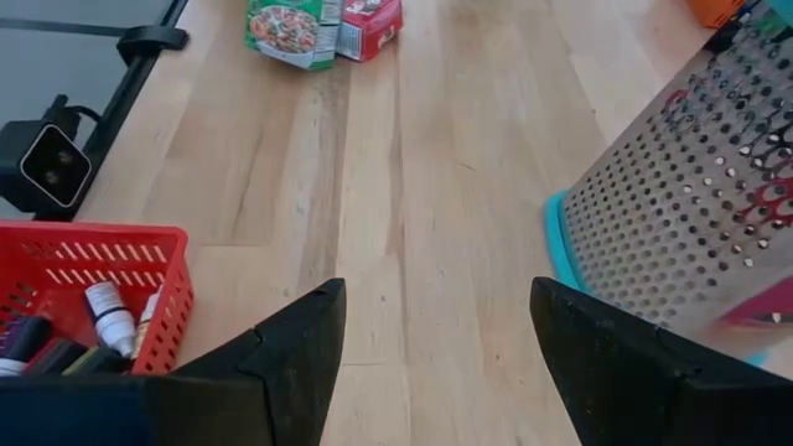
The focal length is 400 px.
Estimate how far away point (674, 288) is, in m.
0.201
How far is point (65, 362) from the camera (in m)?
0.208
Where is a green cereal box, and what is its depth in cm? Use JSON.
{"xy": [293, 25], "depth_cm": 34.1}
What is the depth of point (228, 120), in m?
0.338
